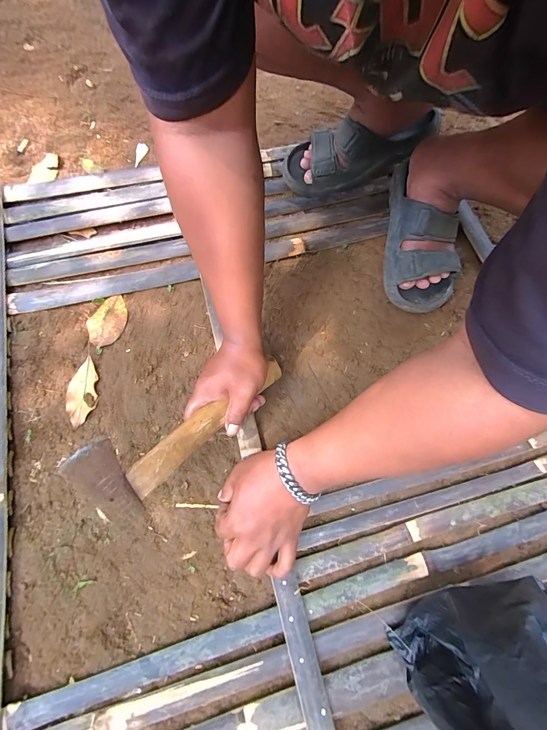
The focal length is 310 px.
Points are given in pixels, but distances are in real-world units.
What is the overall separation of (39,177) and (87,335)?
1.118 feet

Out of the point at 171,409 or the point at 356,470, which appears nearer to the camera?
the point at 356,470

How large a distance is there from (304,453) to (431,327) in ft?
1.090

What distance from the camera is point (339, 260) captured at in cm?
54.7

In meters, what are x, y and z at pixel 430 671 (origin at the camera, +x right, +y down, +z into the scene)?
(0.152, 0.298, 0.304)

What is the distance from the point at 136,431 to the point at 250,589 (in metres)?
0.251

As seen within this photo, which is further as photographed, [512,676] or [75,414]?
[75,414]

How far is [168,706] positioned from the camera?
331 millimetres

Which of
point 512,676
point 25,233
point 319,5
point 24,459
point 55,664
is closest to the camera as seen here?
point 319,5

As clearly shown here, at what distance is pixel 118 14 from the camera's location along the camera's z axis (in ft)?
0.652

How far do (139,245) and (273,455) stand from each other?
429 mm

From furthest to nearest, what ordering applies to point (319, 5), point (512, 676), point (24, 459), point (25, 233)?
point (25, 233) > point (24, 459) > point (512, 676) > point (319, 5)

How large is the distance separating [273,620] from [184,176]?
474 mm

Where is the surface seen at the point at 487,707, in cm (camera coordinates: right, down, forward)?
(18.2, 29.0, 26.5)

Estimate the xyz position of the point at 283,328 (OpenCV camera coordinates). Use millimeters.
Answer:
(16, -59, 501)

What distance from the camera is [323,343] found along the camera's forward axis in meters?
0.494

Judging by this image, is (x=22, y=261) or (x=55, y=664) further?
(x=22, y=261)

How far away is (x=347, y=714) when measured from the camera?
33.5 cm

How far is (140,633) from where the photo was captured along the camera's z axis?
357mm

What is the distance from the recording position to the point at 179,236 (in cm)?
54.9

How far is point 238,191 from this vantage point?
0.295 meters

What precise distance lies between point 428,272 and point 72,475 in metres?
0.545

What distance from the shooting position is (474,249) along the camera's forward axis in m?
0.542
